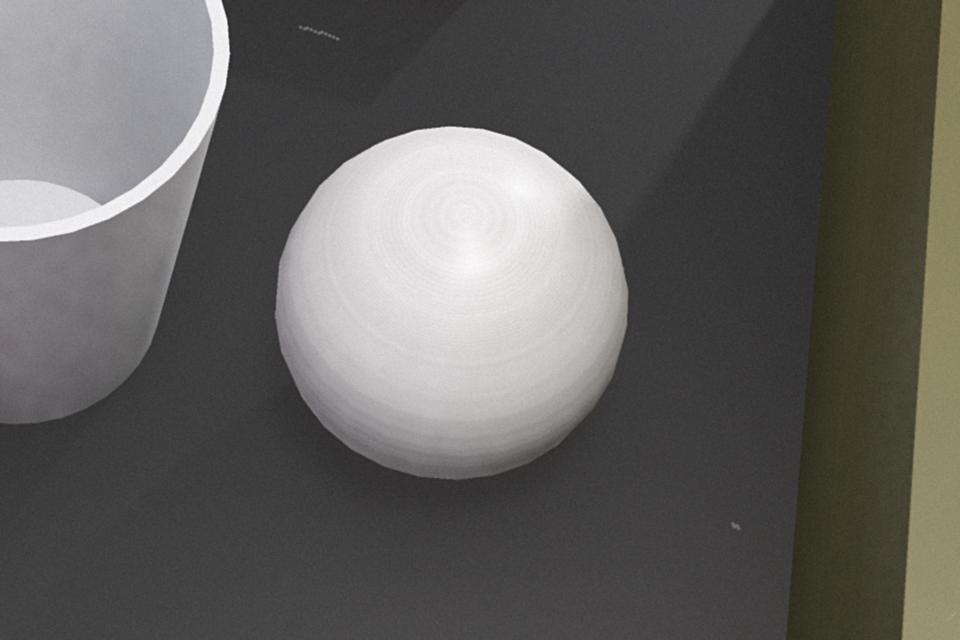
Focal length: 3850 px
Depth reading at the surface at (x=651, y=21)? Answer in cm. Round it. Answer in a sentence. The surface at (x=651, y=21) sits about 89 cm away.
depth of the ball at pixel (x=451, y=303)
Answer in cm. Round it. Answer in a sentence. That's 77 cm.
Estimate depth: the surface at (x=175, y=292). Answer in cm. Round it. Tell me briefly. 85 cm.
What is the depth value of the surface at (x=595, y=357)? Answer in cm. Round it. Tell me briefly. 79 cm or so.
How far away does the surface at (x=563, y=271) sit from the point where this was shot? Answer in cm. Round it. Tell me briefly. Roughly 78 cm.
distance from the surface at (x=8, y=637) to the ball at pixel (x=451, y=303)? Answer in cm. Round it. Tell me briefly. Around 12 cm, point to point.
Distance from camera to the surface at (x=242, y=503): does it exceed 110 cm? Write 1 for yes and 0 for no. 0
